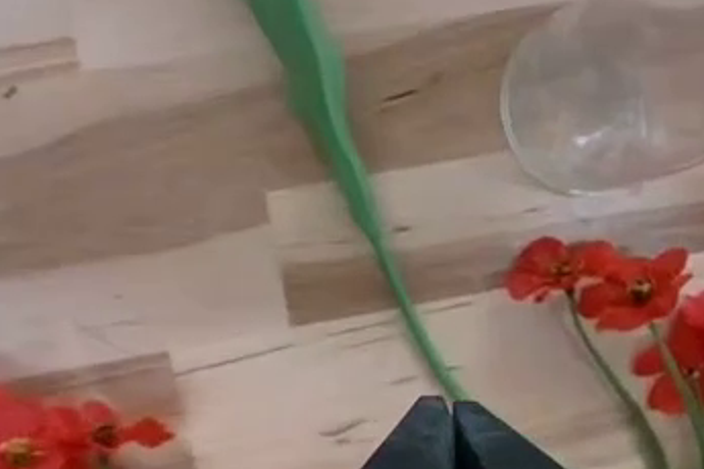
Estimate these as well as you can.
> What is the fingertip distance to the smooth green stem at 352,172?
124 mm.
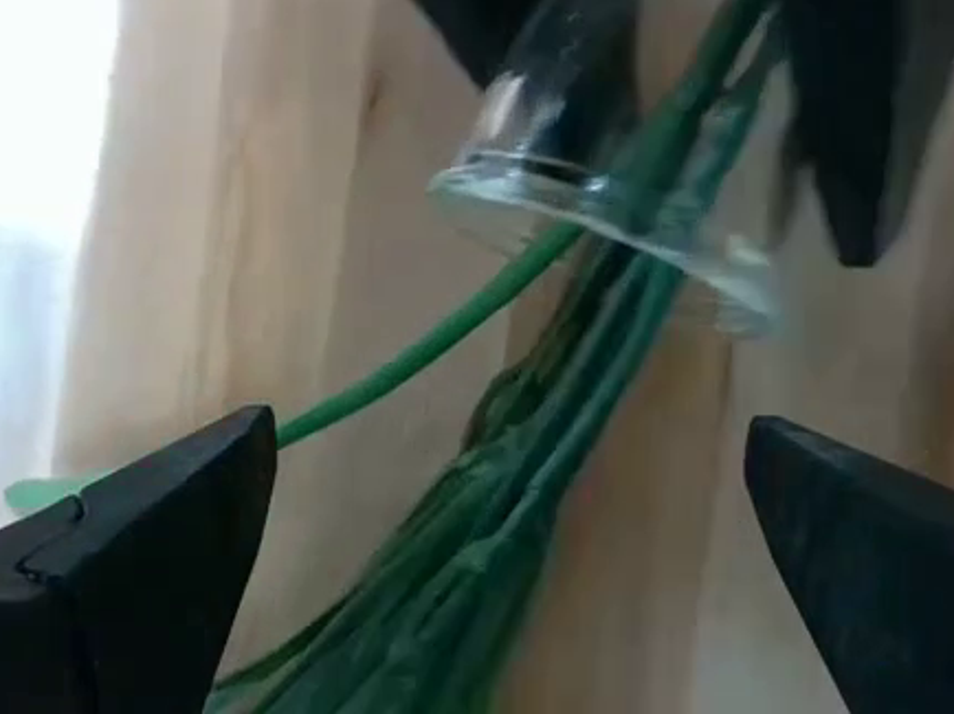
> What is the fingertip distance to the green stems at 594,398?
17 mm.
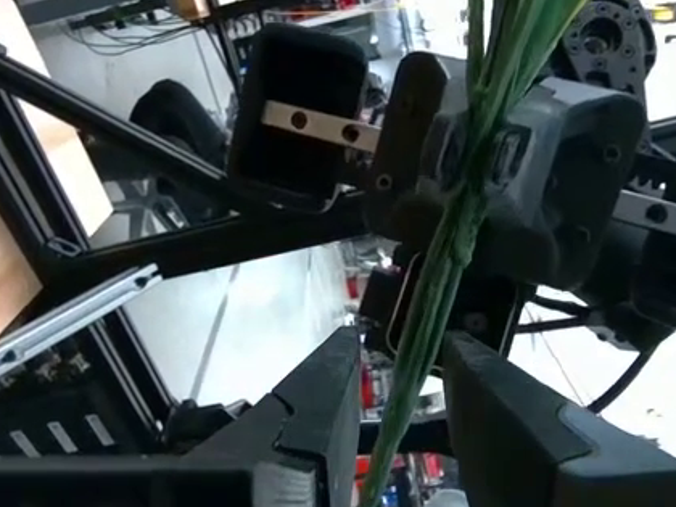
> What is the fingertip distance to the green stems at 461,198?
35 mm.
